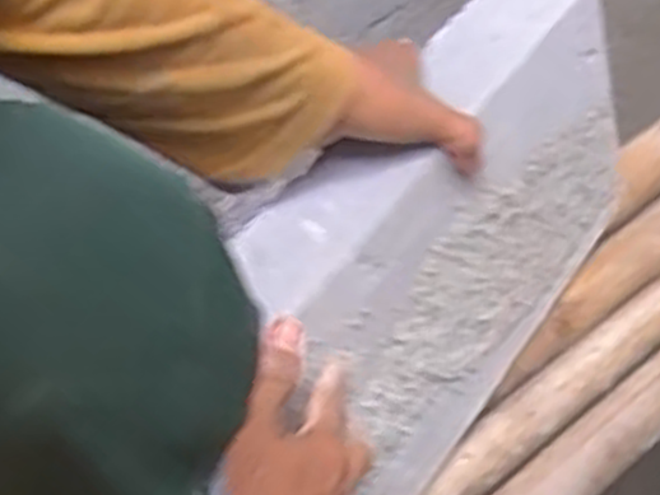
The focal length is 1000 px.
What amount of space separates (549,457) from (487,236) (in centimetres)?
17.3

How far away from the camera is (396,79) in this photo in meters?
0.56

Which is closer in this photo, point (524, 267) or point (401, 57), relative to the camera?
point (401, 57)

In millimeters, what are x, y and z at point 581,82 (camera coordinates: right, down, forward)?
(174, -114, 689)

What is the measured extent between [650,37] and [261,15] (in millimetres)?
966

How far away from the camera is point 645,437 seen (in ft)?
2.26

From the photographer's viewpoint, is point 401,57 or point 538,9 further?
point 538,9

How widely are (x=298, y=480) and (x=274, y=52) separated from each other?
0.21 metres

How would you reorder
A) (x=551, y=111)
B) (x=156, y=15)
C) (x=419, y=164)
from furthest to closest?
(x=551, y=111) → (x=419, y=164) → (x=156, y=15)

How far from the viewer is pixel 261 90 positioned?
1.707 ft

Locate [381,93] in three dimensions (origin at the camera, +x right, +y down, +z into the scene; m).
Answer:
(0.028, -0.083, 0.550)

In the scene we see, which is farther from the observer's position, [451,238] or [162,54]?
[451,238]

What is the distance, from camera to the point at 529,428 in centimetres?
70.3

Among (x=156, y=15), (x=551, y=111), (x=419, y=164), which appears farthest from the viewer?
(x=551, y=111)

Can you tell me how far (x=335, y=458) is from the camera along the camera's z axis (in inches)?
17.89

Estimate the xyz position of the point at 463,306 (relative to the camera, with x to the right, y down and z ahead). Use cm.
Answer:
(8.4, 3.7, 62.5)

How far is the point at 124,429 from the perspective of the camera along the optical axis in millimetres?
265

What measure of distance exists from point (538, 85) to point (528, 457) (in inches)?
10.05

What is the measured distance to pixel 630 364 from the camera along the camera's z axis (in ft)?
2.39

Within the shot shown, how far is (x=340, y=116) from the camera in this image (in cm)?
54.6

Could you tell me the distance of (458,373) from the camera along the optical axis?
2.091 ft

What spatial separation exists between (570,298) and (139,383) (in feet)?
1.85

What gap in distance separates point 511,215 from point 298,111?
18.3 centimetres
